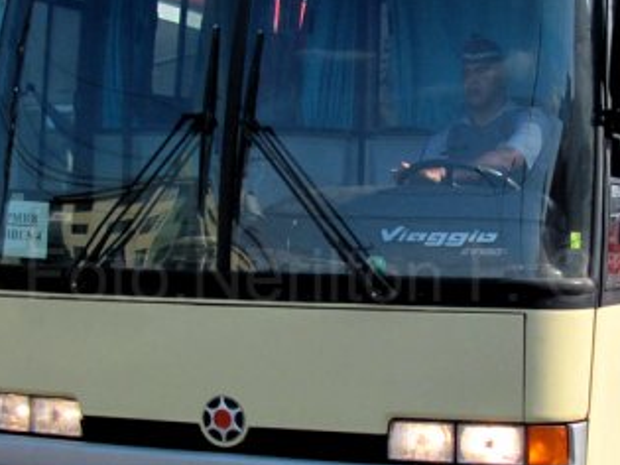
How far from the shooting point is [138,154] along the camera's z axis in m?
4.65

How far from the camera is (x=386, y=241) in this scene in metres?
4.26

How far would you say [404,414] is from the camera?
13.7 feet

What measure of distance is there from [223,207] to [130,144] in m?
0.46

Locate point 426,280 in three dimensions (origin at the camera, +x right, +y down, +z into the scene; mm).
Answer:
(379, 157, 4182)

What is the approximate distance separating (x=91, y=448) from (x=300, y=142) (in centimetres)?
132

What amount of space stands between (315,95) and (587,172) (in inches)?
38.4

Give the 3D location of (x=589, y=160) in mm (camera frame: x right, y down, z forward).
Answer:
(931, -240, 4240)

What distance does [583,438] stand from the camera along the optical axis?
415 cm

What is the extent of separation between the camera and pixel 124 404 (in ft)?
15.2

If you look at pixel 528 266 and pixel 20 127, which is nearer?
pixel 528 266

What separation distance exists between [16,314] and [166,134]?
92 cm

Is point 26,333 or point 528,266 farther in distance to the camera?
point 26,333

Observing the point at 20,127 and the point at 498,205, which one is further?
the point at 20,127

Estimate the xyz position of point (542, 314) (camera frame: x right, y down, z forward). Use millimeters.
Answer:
(741, 261, 4069)

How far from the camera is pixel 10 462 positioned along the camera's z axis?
4821 mm

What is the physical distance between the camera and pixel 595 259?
4.23 meters

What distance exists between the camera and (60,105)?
4.89 meters

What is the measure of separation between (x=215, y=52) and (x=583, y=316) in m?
1.59

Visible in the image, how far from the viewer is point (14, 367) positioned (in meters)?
4.89

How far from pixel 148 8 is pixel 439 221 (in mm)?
1456
